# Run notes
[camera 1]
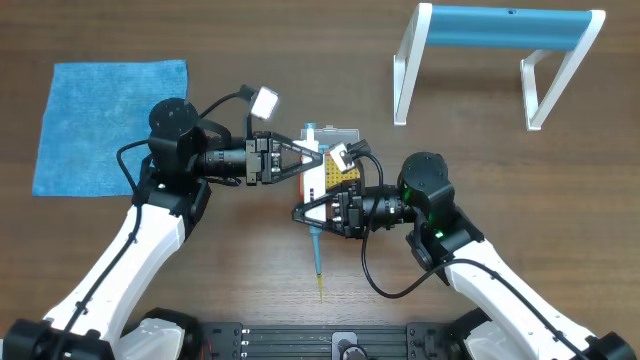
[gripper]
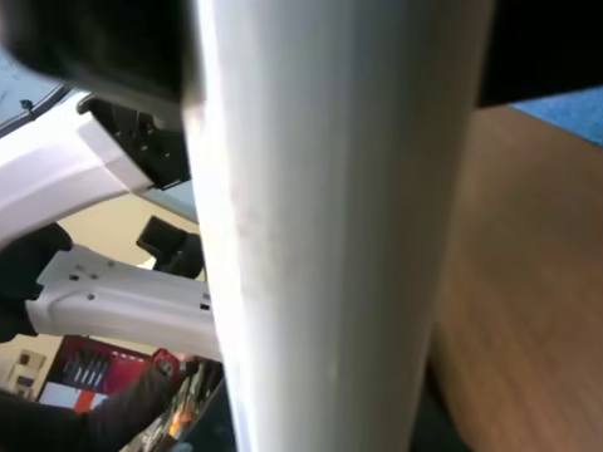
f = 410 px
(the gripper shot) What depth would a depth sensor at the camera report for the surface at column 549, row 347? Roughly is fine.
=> Roughly 0.31 meters.
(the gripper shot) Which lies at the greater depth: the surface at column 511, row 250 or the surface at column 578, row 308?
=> The surface at column 511, row 250, I'd say.
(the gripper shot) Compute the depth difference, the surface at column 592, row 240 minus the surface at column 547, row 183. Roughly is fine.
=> Around -0.07 meters, I think.
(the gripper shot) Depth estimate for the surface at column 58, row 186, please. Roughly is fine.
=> Estimated at 0.25 meters.
